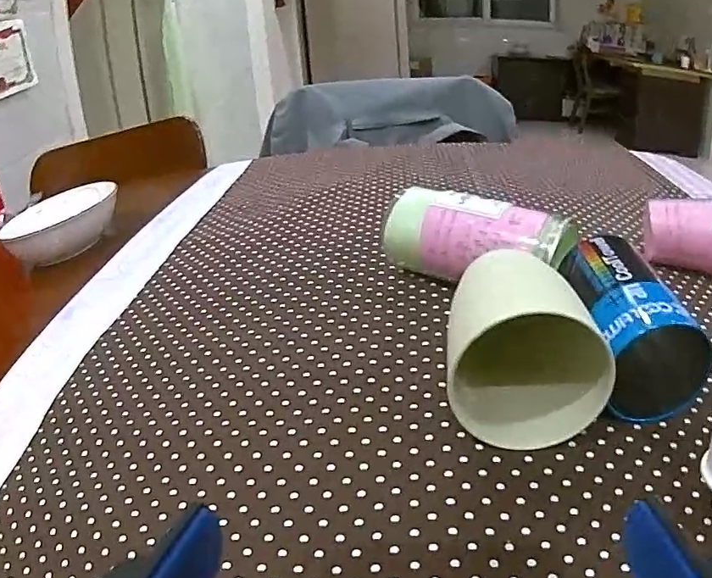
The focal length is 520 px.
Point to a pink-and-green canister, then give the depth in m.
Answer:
(474, 229), 0.340 m

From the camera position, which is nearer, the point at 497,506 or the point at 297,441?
the point at 497,506

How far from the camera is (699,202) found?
36.2 centimetres

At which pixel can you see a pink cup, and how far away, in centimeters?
(686,233), 35.8 centimeters

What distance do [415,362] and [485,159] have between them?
0.46m

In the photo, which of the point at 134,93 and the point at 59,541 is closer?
the point at 59,541

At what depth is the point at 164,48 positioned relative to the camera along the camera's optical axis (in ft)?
6.67

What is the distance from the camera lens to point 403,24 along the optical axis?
338.8cm

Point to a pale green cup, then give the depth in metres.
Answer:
(525, 364), 0.278 metres

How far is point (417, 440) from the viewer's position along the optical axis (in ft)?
0.82

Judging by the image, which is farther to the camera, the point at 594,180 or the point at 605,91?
the point at 605,91

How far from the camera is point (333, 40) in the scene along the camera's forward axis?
3462 mm

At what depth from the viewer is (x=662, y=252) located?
375 mm

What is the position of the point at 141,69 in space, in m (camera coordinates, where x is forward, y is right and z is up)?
(2.060, -0.976, 1.005)

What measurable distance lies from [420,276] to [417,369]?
11.5 cm

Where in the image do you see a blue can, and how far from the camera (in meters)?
(643,338), 0.220 meters

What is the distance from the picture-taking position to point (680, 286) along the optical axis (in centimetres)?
35.9

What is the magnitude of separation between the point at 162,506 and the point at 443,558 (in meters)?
0.14

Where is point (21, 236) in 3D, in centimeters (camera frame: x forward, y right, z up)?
(50.8, -38.4, 7.3)

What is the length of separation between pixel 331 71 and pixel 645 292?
3.71 metres

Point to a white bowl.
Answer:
[61, 220]

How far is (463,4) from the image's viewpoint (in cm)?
424.2
